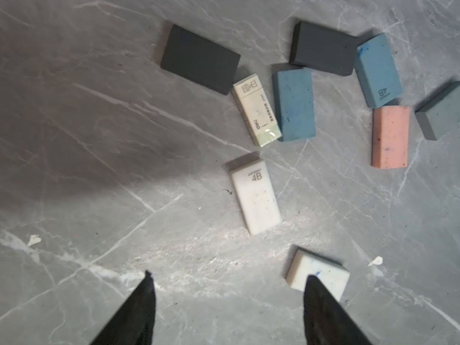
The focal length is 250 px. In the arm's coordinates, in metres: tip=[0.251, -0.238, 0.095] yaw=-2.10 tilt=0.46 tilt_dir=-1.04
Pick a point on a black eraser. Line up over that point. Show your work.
Black eraser: at (203, 62)
Going straight down, the gripper lands at: (204, 217)
Gap right in the image: about -0.001 m
Gap up in the image: about 0.095 m
Image right, in the arm's axes = (cos(yaw), sin(yaw)) = (cos(-2.10), sin(-2.10)) = (-0.505, -0.863)
Image up, in the arm's axes = (-sin(yaw), cos(yaw)) = (0.863, -0.505)
Move = gap right * image right + gap up * image up = -0.001 * (-0.505, -0.863) + 0.095 * (0.863, -0.505) = (0.082, -0.047) m
Target = tip + move = (0.251, -0.238) + (0.082, -0.047) = (0.333, -0.285) m
Distance to move = sqrt(0.082^2 + (-0.047)^2) = 0.095 m
Lined up to begin with (within 0.02 m)? 0.095 >= 0.02, so no
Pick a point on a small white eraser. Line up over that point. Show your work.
Small white eraser: at (251, 178)
Going straight down, the gripper lands at: (204, 217)
Gap right in the image: about 0.030 m
Gap up in the image: about 0.026 m
Image right, in the arm's axes = (cos(yaw), sin(yaw)) = (cos(-2.10), sin(-2.10)) = (-0.505, -0.863)
Image up, in the arm's axes = (-sin(yaw), cos(yaw)) = (0.863, -0.505)
Move = gap right * image right + gap up * image up = 0.030 * (-0.505, -0.863) + 0.026 * (0.863, -0.505) = (0.007, -0.039) m
Target = tip + move = (0.251, -0.238) + (0.007, -0.039) = (0.258, -0.277) m
Distance to move = sqrt(0.007^2 + (-0.039)^2) = 0.040 m
Lined up to begin with (within 0.02 m)? 0.040 >= 0.02, so no
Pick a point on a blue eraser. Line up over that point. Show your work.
Blue eraser: at (376, 70)
Going straight down, the gripper lands at: (204, 217)
Gap right in the image: about 0.123 m
Gap up in the image: about 0.095 m
Image right, in the arm's axes = (cos(yaw), sin(yaw)) = (cos(-2.10), sin(-2.10)) = (-0.505, -0.863)
Image up, in the arm's axes = (-sin(yaw), cos(yaw)) = (0.863, -0.505)
Move = gap right * image right + gap up * image up = 0.123 * (-0.505, -0.863) + 0.095 * (0.863, -0.505) = (0.020, -0.154) m
Target = tip + move = (0.251, -0.238) + (0.020, -0.154) = (0.271, -0.392) m
Distance to move = sqrt(0.020^2 + (-0.154)^2) = 0.155 m
Lined up to begin with (within 0.02 m)? 0.155 >= 0.02, so no
